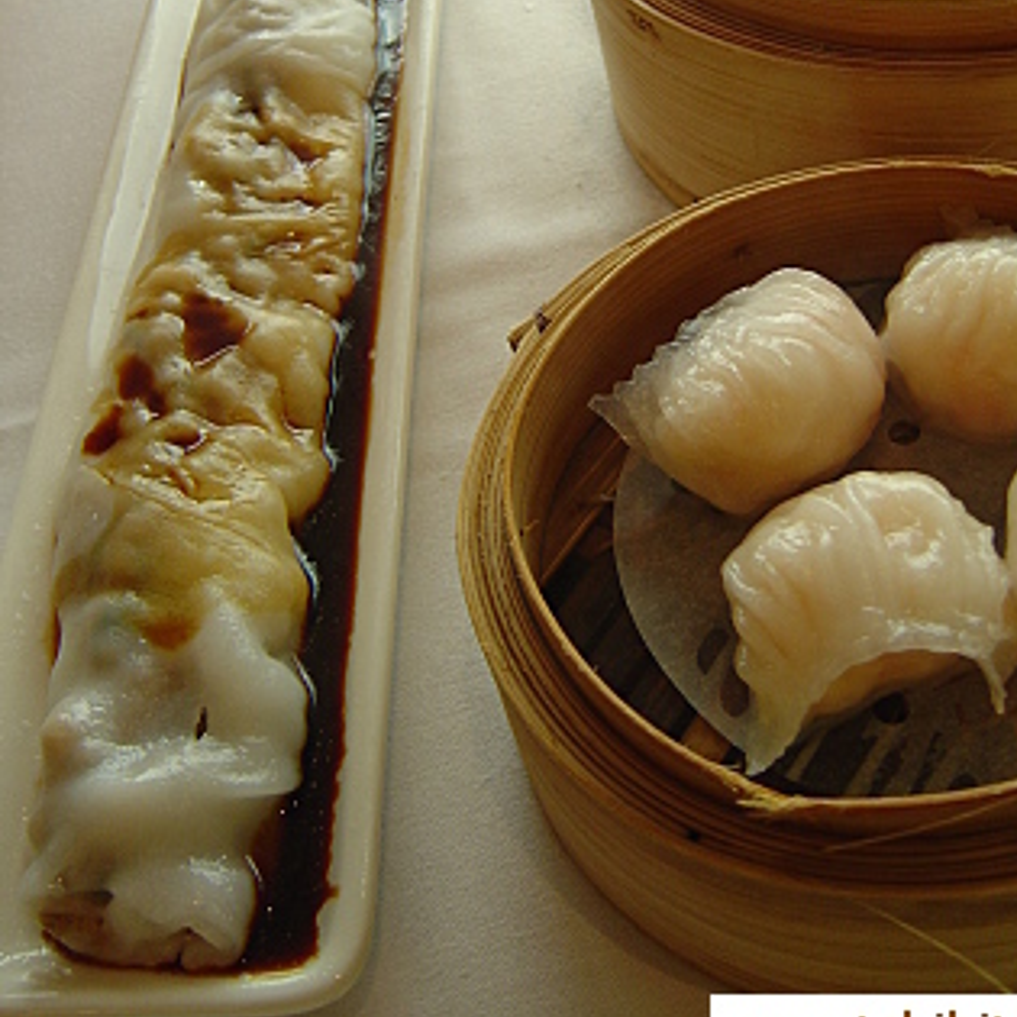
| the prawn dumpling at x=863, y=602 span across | 0.046 m. |
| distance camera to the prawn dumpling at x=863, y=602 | 0.376 m. |
